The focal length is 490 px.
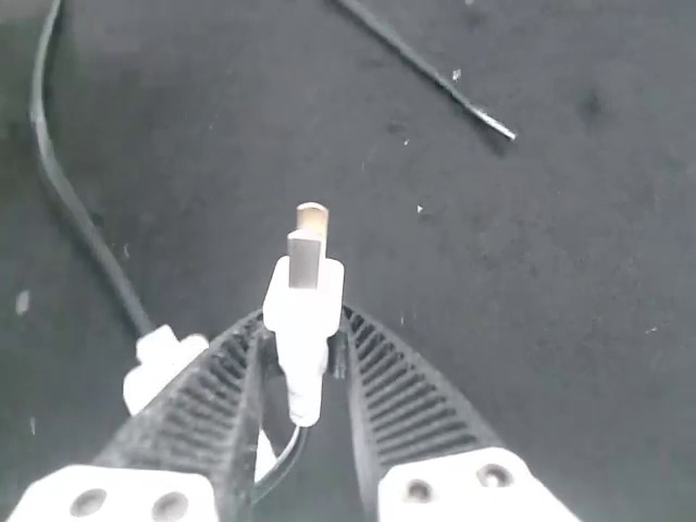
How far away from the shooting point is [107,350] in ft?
0.55

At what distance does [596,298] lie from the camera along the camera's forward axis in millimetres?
216

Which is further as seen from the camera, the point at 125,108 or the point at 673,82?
the point at 673,82

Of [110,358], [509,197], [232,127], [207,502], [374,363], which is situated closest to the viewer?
[207,502]

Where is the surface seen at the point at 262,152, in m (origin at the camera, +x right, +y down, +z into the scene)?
(-0.031, -0.039, 0.191)

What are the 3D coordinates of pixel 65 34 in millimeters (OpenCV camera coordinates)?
(-101, -80, 180)

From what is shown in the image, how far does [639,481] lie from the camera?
205 millimetres

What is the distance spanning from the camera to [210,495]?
7.3 cm

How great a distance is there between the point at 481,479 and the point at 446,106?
6.72 inches

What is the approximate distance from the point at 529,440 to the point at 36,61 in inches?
9.19

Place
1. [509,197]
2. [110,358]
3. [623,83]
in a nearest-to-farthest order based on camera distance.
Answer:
[110,358] < [509,197] < [623,83]

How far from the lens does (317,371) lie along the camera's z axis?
121 millimetres

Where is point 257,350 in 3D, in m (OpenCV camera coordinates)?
(-0.019, 0.021, 0.108)

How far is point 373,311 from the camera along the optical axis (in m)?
0.19

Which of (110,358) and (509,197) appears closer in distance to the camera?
(110,358)

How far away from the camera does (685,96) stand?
24.8 cm

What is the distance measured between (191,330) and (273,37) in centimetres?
12.0

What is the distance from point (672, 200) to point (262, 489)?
0.22 metres

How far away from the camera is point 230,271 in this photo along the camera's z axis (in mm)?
181

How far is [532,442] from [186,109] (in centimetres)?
18.7

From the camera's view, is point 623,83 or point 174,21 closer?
point 174,21

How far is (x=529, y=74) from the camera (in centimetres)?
22.7

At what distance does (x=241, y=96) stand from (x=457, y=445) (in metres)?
0.15
